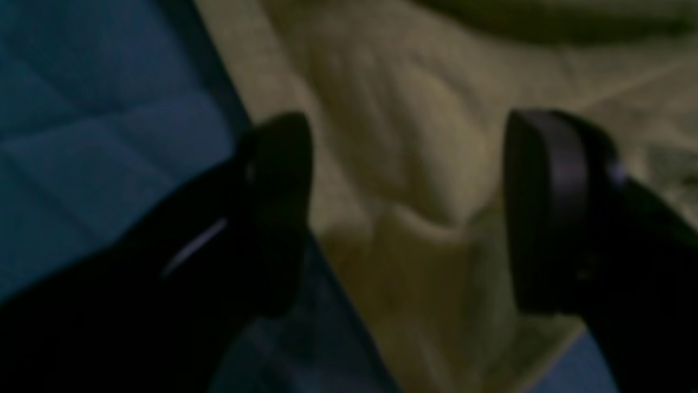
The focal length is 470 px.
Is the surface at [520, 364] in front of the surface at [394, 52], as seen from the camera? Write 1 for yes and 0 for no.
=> 1
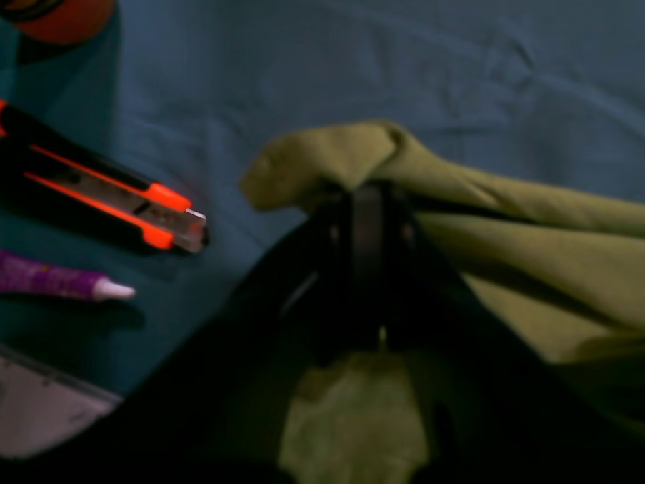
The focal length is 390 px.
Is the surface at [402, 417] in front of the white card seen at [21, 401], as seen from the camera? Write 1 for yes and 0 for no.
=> 1
